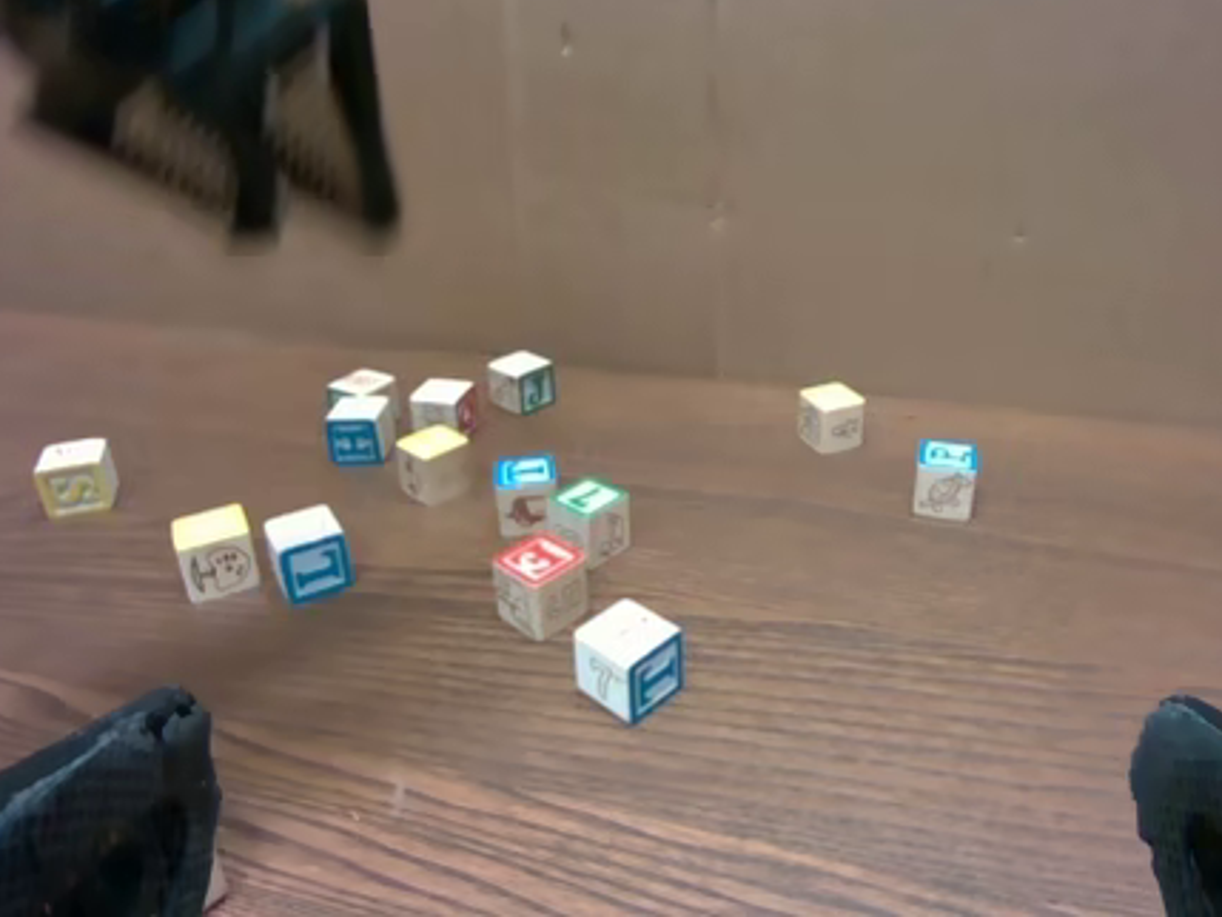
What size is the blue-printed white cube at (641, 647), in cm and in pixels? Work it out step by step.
Actual size ≈ 4.4 cm
Endpoints: (584, 693), (674, 622)
Size in the image = √((674 − 584)² + (693 − 622)²) = 115 px
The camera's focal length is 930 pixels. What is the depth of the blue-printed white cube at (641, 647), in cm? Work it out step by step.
Depth = focal length × actual size ÷ size in the image = 930 × 4.4 ÷ 115 = 35.6 cm
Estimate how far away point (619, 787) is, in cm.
32.6
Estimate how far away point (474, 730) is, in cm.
35.1
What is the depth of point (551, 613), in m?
0.397
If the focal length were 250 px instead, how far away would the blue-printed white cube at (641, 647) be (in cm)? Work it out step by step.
Depth = focal length × actual size ÷ size in the image = 250 × 4.4 ÷ 115 = 9.6 cm
